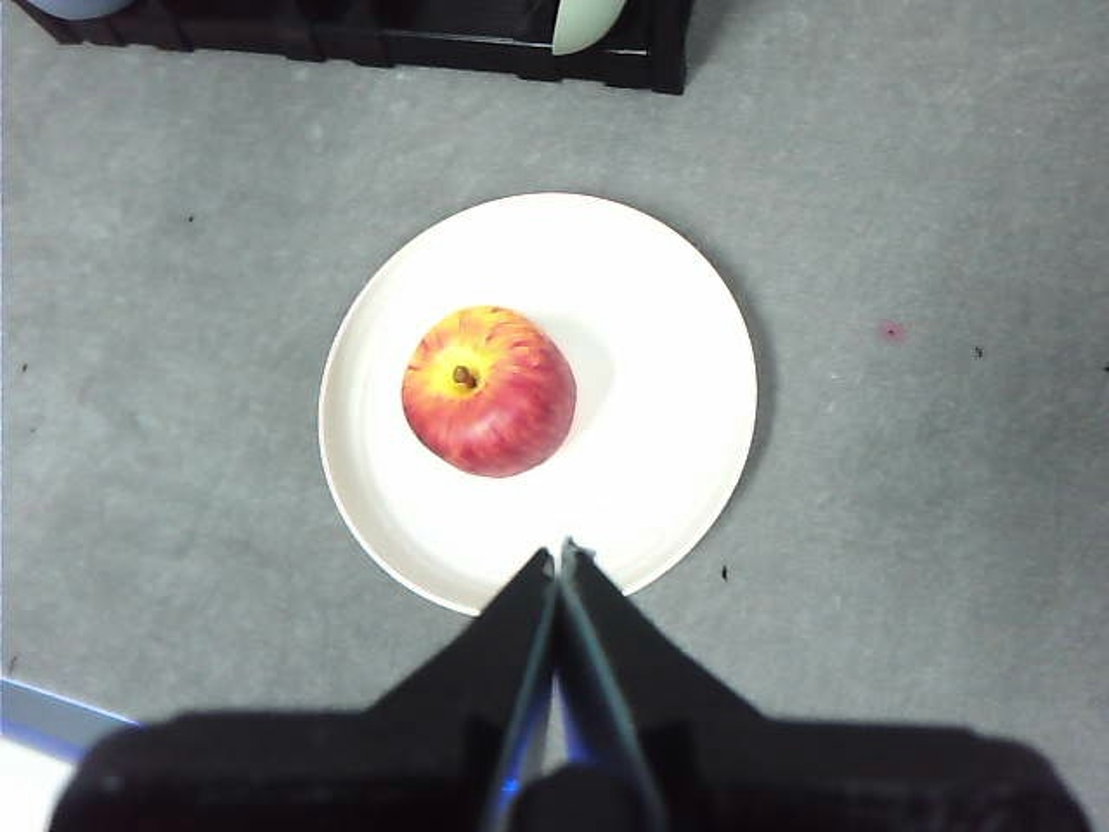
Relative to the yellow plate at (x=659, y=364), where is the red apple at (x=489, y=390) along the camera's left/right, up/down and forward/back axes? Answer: left by 7.5 centimeters, down by 1.4 centimeters, back by 6.0 centimeters
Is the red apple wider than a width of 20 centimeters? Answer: no
